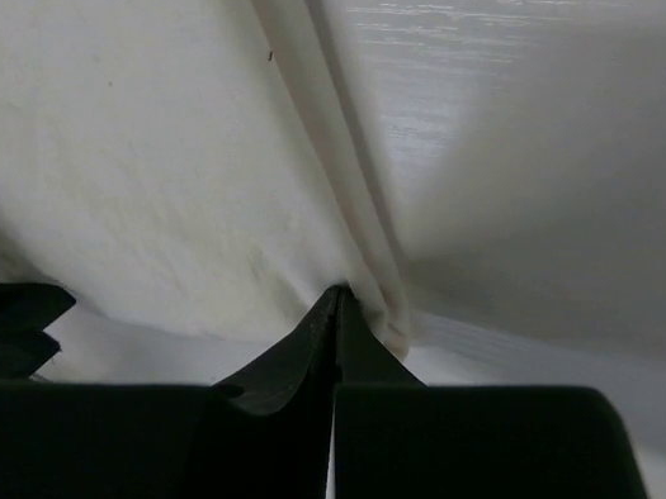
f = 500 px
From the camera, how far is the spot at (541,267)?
11.1 centimetres

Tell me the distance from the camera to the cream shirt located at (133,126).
15.2 centimetres

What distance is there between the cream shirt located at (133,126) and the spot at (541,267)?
12.2 centimetres

